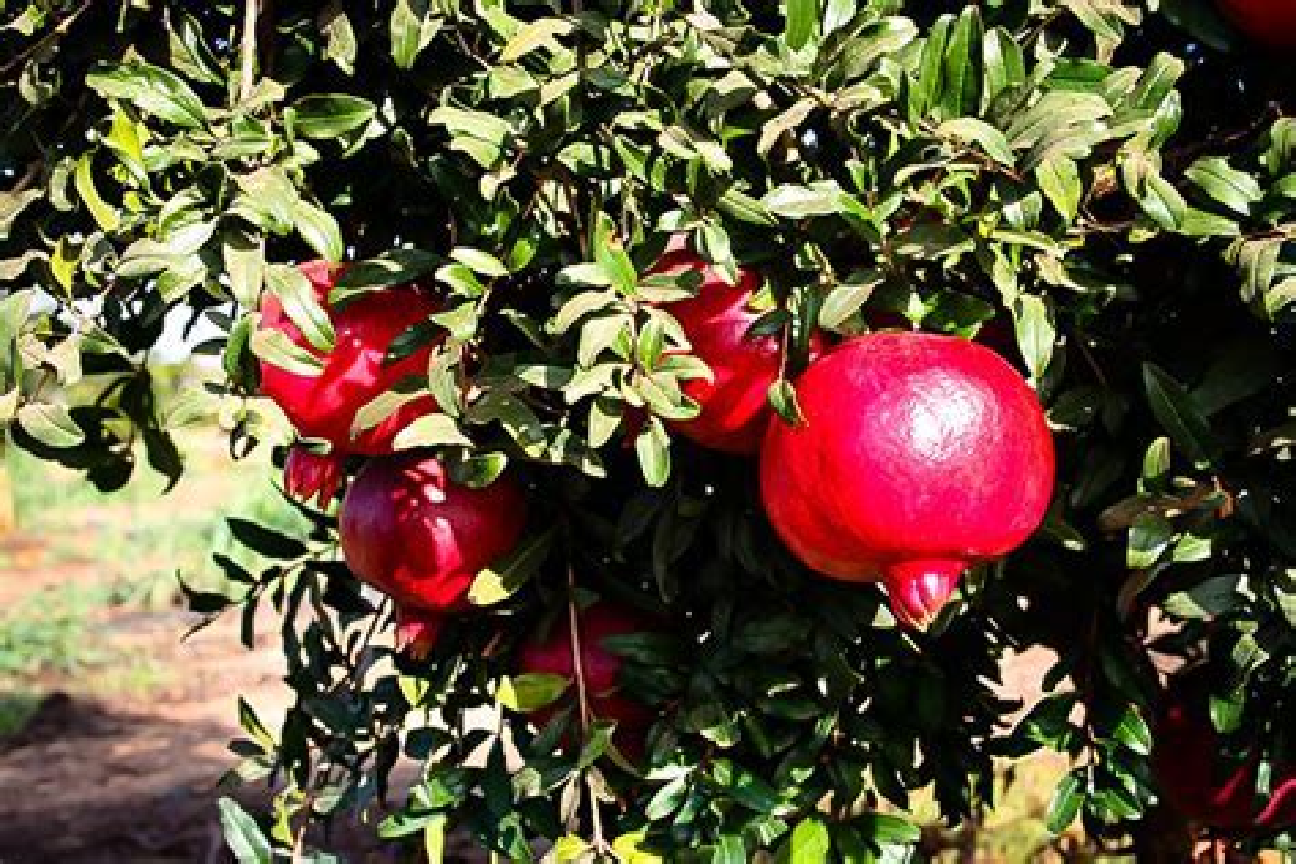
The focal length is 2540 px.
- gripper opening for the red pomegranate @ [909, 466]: 10 centimetres
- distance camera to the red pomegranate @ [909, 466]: 84 centimetres
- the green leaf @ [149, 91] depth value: 88 centimetres
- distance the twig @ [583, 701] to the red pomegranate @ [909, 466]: 23 centimetres
